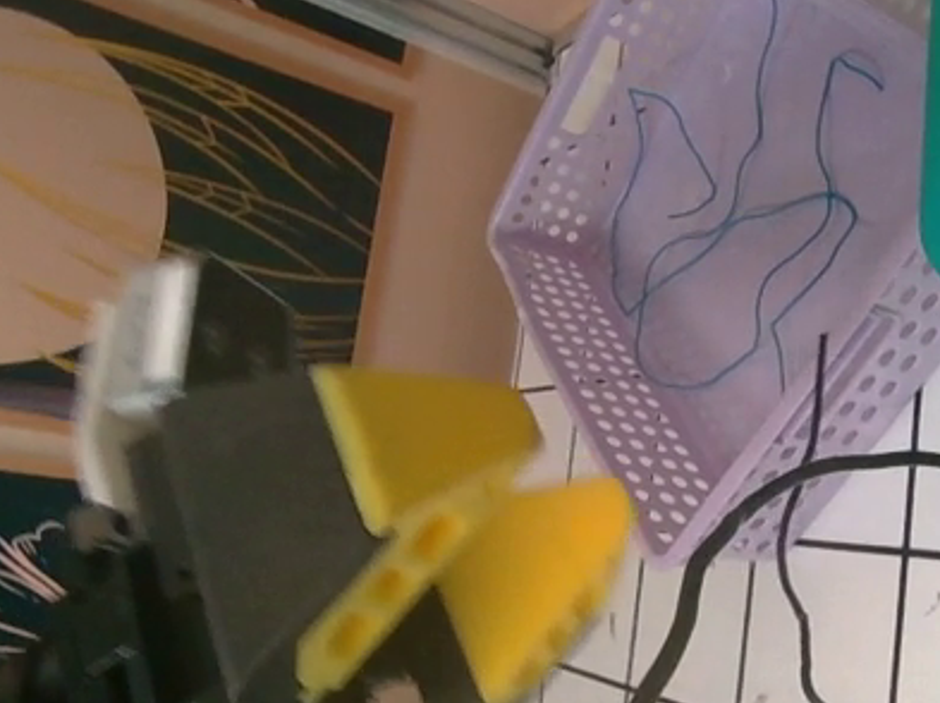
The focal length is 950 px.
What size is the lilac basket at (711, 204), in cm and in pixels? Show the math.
Real size ≈ 27.5 cm
Edges: (600, 460), (872, 7)
Apparent size = √((872 - 600)² + (460 - 7)²) = 528 px
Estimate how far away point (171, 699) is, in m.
0.163
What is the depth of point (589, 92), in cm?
63.1
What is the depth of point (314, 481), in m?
0.159
